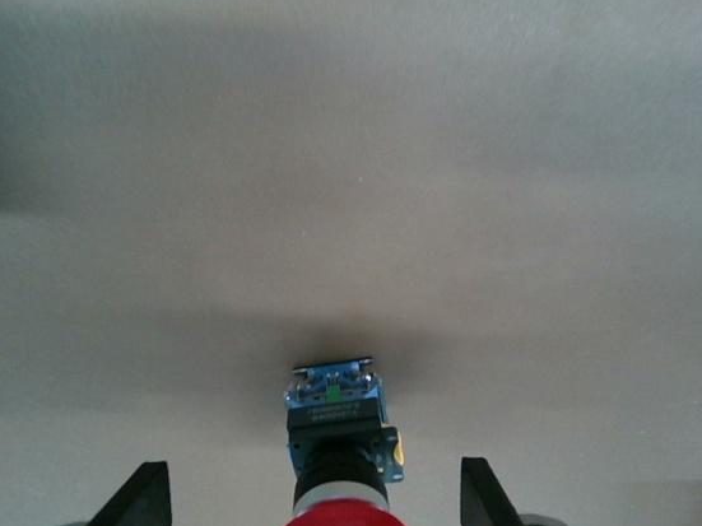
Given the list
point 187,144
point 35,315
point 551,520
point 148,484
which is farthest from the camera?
point 551,520

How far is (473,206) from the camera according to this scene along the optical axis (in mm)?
170

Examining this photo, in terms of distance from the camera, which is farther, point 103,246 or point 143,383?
point 143,383

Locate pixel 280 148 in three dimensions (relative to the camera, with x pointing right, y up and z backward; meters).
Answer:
(-0.022, 0.036, -0.158)

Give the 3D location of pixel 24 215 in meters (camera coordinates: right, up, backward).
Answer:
(-0.109, 0.016, -0.163)

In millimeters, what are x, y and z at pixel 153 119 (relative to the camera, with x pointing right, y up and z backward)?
(-61, 44, -153)

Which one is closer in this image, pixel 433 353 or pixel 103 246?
pixel 103 246

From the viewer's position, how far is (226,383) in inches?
7.72

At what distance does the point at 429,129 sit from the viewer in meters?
0.16

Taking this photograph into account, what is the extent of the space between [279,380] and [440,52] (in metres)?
0.13

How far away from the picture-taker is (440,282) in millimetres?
181

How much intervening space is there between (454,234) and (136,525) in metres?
0.13

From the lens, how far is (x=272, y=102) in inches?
6.01

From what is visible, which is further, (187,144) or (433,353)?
(433,353)

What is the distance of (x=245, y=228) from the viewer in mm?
169

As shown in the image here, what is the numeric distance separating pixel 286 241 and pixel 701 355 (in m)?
0.18

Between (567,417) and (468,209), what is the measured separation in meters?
0.11

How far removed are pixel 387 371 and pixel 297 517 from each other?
0.08m

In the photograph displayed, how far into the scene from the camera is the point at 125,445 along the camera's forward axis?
0.677ft

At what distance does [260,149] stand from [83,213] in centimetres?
6.4

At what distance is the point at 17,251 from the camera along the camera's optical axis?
16.8cm

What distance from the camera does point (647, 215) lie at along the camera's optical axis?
17.4cm

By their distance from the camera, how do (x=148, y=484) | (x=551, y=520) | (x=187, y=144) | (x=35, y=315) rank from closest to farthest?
(x=148, y=484), (x=187, y=144), (x=35, y=315), (x=551, y=520)
